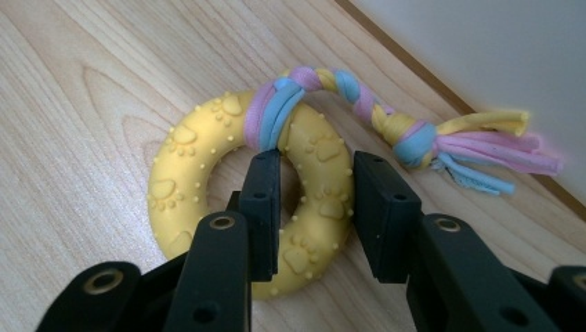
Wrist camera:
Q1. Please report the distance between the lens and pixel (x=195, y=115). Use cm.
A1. 9.0 centimeters

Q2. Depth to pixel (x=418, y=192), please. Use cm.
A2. 11.2 centimeters

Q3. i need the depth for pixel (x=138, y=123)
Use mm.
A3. 119 millimeters

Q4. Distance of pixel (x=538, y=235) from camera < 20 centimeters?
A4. Yes

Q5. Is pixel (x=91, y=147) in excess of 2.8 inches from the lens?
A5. Yes

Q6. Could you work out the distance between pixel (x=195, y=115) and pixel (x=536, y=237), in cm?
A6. 12.6 centimeters

